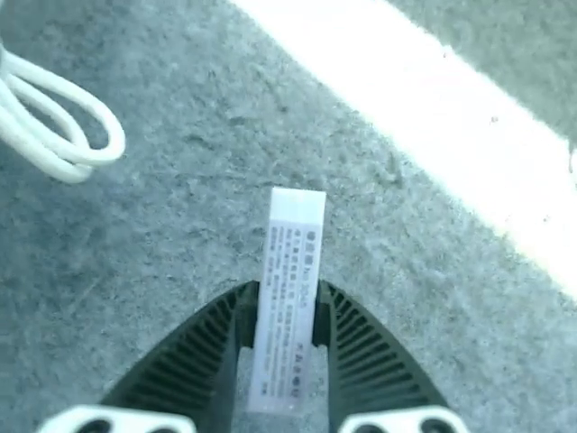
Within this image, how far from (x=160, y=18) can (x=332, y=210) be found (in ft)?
0.414

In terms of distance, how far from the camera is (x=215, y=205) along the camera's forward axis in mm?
191

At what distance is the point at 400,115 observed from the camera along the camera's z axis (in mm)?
204

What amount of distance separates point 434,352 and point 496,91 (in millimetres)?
134

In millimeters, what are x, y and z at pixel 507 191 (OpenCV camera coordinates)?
(103, -13, 203)

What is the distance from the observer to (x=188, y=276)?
0.186m

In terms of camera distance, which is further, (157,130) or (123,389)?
(157,130)

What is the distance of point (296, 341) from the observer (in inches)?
4.62

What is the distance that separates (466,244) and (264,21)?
14.9 centimetres

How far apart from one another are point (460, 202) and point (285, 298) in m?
0.121

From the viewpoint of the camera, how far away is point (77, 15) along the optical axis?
7.75 inches

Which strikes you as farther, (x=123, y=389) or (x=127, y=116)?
(x=127, y=116)

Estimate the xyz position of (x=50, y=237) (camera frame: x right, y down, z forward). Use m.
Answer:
(-0.112, 0.009, 0.183)

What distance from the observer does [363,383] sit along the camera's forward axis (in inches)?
3.43

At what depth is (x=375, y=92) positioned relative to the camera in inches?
8.04

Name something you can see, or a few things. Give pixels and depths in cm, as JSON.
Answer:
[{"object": "white sleeved eraser", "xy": [295, 262], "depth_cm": 11.9}]

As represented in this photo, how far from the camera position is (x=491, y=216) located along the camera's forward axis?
20.1 centimetres

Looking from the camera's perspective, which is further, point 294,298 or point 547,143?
point 547,143
